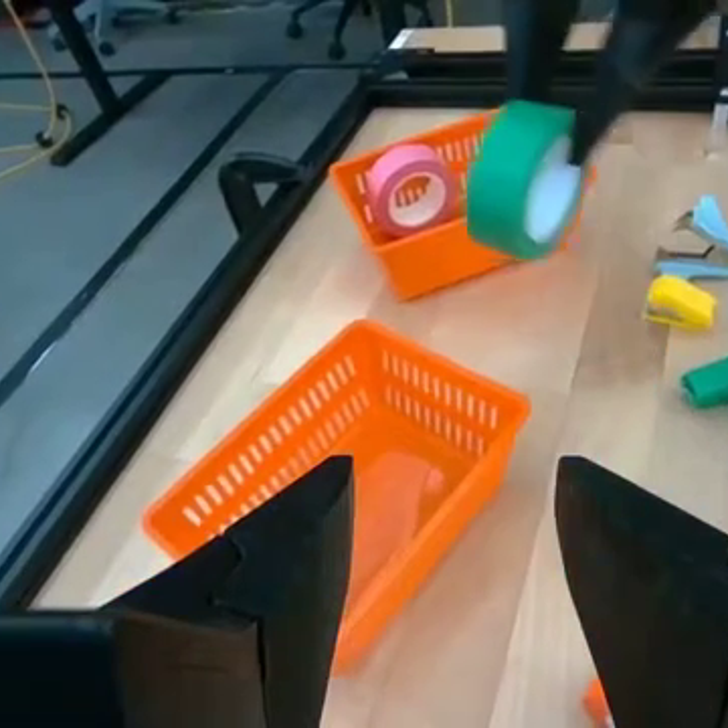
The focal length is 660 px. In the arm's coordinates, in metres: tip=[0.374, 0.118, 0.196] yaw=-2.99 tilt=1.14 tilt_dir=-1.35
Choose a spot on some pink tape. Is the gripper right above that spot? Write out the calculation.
Pink tape: pixel (411, 187)
Going straight down, the gripper lands: below the image
Error right in the image ≈ -0.019 m
Error up in the image ≈ 0.351 m
Image right, in the arm's axes = (cos(yaw), sin(yaw)) = (cos(-2.99), sin(-2.99)) = (-0.989, -0.151)
Image up, in the arm's axes = (-sin(yaw), cos(yaw)) = (0.151, -0.989)
Move = error right · image right + error up · image up = -0.019 · (-0.989, -0.151) + 0.351 · (0.151, -0.989) = (0.072, -0.344) m
New position = tip + move = (0.374, 0.118) + (0.072, -0.344) = (0.446, -0.226) m
Distance to move = √(0.072² + (-0.344)²) = 0.351 m
Lined up (within 0.02 m)? 0.351 ≥ 0.02, so no
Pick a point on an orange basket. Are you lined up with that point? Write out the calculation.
Orange basket: pixel (397, 516)
Going straight down, the gripper lands: below the image
Error right in the image ≈ -0.039 m
Error up in the image ≈ 0.120 m
Image right, in the arm's axes = (cos(yaw), sin(yaw)) = (cos(-2.99), sin(-2.99)) = (-0.989, -0.151)
Image up, in the arm's axes = (-sin(yaw), cos(yaw)) = (0.151, -0.989)
Move = error right · image right + error up · image up = -0.039 · (-0.989, -0.151) + 0.120 · (0.151, -0.989) = (0.057, -0.113) m
New position = tip + move = (0.374, 0.118) + (0.057, -0.113) = (0.431, 0.005) m
Distance to move = √(0.057² + (-0.113)²) = 0.127 m
Lined up (within 0.02 m)? 0.127 ≥ 0.02, so no
